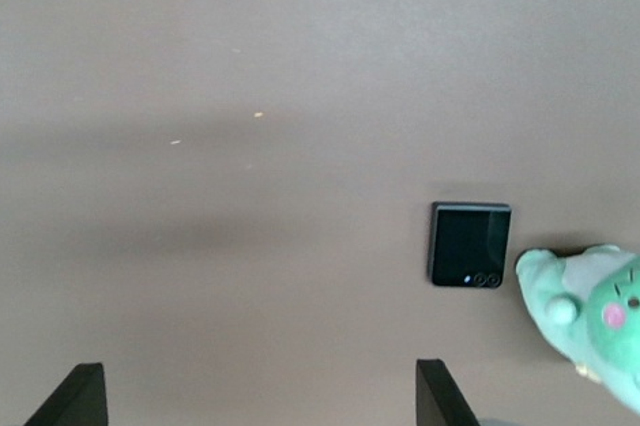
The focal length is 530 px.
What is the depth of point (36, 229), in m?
0.516
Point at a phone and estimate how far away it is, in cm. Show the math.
Position in the image: (470, 232)
Endpoints: (466, 286), (472, 203)
Size in the image = sqrt((472 - 466)^2 + (286 - 203)^2) = 83 px
True size ≈ 8.3 cm
Distance = focal length * true size / size in the image = 530 * 8.3 / 83 = 53.0 cm
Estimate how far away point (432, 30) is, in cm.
47.4
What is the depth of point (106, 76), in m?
0.487
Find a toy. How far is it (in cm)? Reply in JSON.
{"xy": [639, 320], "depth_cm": 36.1}
